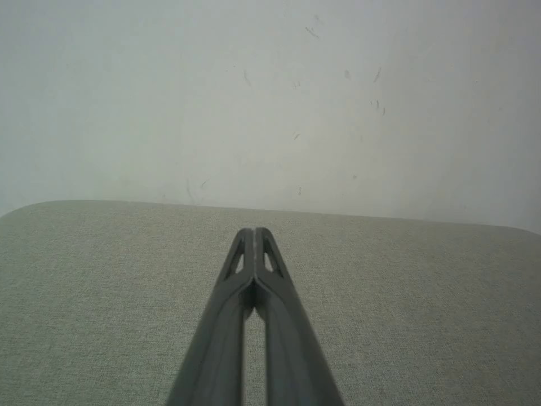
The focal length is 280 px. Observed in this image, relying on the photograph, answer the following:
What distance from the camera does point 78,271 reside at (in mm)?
311

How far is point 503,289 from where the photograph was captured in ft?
1.188

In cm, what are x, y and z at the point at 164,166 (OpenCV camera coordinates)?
(-24.6, -8.4, 64.0)

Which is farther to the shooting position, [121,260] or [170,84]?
[170,84]

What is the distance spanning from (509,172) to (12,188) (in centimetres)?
123.7

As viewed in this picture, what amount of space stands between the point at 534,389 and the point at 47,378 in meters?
0.425

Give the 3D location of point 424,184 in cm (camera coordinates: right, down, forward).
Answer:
(38.0, -4.5, 69.7)

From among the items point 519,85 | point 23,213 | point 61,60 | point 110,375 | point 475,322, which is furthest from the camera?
point 519,85

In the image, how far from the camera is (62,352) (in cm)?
22.2

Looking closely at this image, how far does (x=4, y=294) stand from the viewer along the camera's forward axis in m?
0.272

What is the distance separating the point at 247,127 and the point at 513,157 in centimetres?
65.6

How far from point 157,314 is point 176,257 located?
0.310 ft

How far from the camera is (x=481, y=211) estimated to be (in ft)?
2.437

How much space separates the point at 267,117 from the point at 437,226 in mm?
406

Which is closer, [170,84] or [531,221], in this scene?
[170,84]

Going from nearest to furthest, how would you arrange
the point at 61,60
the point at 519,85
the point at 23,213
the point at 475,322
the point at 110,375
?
the point at 110,375 → the point at 475,322 → the point at 23,213 → the point at 61,60 → the point at 519,85

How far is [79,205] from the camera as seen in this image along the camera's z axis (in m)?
0.487

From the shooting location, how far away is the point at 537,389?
239 millimetres

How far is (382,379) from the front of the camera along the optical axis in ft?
0.768

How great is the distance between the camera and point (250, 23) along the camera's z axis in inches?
20.87

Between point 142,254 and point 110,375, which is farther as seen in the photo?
point 142,254

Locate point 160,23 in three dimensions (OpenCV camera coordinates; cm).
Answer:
(-20.6, -33.5, 52.0)

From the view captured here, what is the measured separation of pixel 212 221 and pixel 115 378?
0.892 feet
